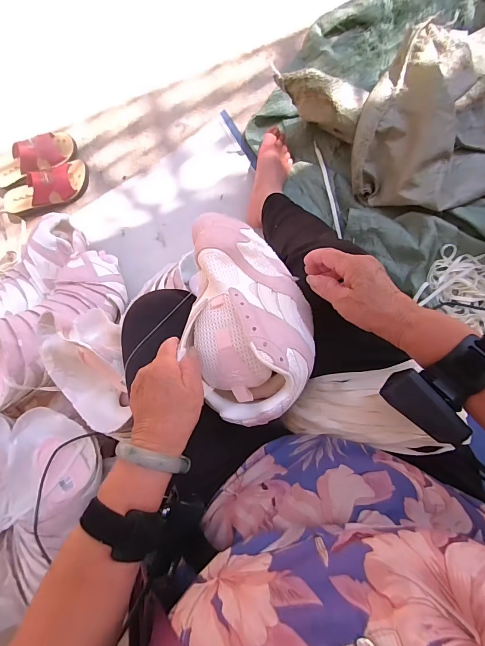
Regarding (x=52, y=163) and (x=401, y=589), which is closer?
(x=401, y=589)

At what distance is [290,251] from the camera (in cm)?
47.8

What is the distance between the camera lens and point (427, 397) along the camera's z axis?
28.4 cm

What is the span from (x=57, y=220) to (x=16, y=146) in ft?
0.87

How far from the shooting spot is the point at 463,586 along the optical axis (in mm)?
181

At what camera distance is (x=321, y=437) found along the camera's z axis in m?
0.38

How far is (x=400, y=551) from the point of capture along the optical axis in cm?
20.7

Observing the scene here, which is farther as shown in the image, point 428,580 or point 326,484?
point 326,484

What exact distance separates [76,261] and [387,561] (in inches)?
27.96

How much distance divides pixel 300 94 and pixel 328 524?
0.72 meters

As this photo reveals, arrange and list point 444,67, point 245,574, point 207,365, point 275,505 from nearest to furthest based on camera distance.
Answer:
1. point 245,574
2. point 275,505
3. point 207,365
4. point 444,67

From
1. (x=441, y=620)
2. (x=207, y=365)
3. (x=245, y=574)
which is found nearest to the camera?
(x=441, y=620)

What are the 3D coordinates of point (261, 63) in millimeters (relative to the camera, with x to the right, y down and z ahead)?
(44, -609, 797)

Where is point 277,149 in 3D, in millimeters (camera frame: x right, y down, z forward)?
(76, -374, 731)

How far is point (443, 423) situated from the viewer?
284 millimetres

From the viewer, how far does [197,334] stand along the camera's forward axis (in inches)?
14.80

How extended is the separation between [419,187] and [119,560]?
0.72 meters

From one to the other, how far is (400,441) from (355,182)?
0.54 m

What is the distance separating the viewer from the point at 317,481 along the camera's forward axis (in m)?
0.31

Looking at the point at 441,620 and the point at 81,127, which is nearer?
the point at 441,620

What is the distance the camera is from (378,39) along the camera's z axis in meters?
0.73

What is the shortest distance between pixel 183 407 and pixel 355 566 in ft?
0.56

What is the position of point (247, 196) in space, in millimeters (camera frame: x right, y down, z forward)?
(12, -292, 786)
